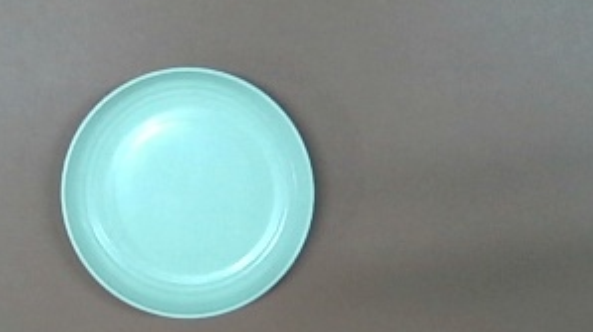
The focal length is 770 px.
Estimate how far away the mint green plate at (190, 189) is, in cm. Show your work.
True span ≈ 19.8 cm
Edge pixels: (62, 192), (313, 192)
Span in the image = 313 - 62 = 251 px
Depth = focal length × true span / span in the image = 770 × 19.8 / 251 = 60.7 cm
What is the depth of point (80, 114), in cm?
62.7
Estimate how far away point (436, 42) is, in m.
0.612
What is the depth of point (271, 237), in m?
0.627
